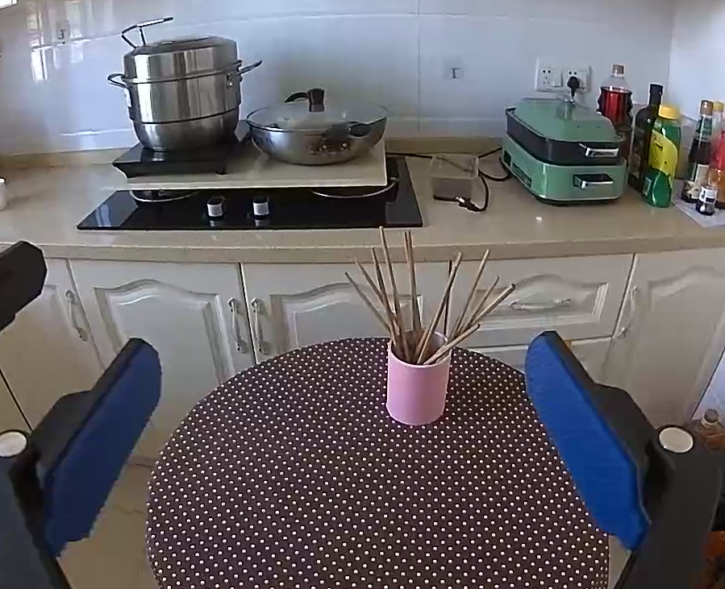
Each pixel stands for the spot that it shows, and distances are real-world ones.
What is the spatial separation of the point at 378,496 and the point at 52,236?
887mm

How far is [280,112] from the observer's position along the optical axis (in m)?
1.069

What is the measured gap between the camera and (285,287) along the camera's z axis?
0.967m

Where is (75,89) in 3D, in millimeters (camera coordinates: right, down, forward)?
(-912, -613, 1283)

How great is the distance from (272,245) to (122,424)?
83.7 centimetres

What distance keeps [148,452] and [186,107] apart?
0.966 m

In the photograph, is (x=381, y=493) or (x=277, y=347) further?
(x=277, y=347)

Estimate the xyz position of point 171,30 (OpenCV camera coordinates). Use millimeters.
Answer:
(-548, -734, 1194)

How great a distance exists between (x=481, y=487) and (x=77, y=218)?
1.013 m

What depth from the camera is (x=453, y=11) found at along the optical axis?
3.831 ft

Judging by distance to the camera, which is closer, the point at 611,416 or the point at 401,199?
the point at 611,416

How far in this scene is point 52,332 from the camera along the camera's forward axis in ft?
3.515

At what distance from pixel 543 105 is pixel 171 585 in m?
1.179

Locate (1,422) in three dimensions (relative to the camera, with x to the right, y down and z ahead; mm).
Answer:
(-1052, 439, 1166)

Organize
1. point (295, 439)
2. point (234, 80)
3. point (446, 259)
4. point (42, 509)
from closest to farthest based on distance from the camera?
point (42, 509)
point (295, 439)
point (446, 259)
point (234, 80)

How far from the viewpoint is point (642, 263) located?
36.80 inches

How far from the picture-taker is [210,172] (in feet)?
3.319

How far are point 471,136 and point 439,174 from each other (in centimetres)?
26.5

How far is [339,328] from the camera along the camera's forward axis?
102.3 cm

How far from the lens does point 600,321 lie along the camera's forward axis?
101.5 cm

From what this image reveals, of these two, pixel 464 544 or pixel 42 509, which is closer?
pixel 42 509

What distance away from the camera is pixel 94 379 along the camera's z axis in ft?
3.779

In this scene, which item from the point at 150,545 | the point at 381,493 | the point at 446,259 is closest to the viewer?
the point at 150,545
